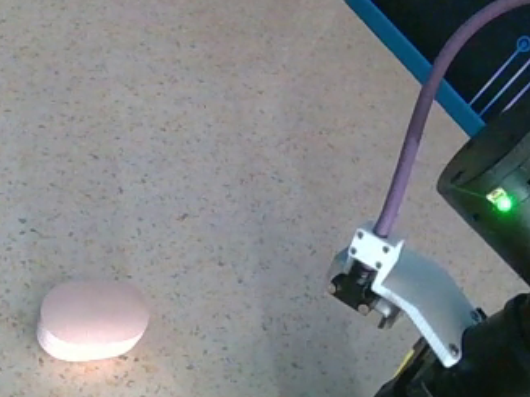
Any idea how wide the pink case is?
~0.058m.
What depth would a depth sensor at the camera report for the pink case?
~0.337m.
